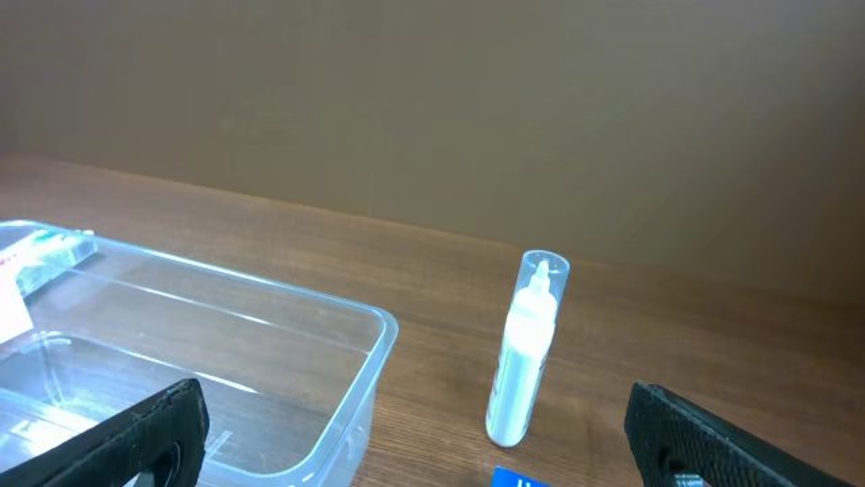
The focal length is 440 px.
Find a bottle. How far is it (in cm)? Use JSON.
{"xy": [542, 279], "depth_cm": 27.0}
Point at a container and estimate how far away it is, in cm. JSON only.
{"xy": [149, 318], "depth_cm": 38.9}
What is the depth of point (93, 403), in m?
0.303
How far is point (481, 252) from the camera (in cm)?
58.5
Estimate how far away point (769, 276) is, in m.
0.554
